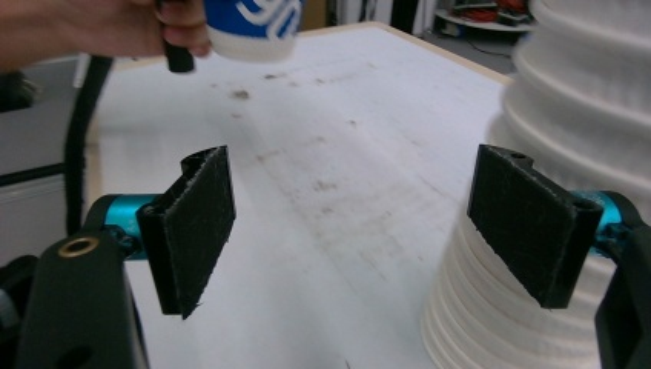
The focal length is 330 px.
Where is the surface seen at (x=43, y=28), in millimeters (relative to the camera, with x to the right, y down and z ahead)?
(-223, -123, 263)

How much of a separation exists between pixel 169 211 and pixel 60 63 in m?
2.934

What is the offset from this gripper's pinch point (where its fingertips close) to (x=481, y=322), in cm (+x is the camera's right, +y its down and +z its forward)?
(6.0, 5.4, 3.3)

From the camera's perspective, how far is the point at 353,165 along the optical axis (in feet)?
1.070

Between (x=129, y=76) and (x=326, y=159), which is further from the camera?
(x=129, y=76)

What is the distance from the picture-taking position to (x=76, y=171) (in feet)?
1.117

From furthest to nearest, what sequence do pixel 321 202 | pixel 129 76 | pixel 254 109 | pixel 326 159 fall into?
pixel 129 76, pixel 254 109, pixel 326 159, pixel 321 202

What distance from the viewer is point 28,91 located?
6.283 feet

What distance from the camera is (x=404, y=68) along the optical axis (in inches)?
20.31

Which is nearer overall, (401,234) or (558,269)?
(558,269)

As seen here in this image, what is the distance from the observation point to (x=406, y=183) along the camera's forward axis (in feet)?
1.007

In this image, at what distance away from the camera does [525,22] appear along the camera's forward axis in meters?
2.530

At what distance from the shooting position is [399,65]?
0.523m

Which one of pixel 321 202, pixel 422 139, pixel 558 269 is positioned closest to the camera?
pixel 558 269

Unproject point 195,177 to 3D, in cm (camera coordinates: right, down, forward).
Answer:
(-3.3, -0.2, 8.6)

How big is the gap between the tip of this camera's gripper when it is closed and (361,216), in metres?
0.165

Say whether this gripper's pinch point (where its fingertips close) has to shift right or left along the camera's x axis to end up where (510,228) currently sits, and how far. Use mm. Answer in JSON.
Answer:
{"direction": "right", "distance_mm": 40}

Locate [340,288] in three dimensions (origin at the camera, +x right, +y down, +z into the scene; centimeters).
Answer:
(1.0, 7.0, 22.4)

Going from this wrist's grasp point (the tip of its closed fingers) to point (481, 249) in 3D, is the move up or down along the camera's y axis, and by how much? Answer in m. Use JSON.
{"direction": "down", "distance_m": 0.020}

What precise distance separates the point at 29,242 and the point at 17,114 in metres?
1.056

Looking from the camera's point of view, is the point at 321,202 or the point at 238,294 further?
the point at 321,202

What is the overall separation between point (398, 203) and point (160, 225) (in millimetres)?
239

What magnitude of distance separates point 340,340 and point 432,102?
13.09 inches

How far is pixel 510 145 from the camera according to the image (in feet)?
0.325

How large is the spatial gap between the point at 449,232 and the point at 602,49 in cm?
19.9

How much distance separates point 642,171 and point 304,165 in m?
0.262

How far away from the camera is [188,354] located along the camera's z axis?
19.1cm
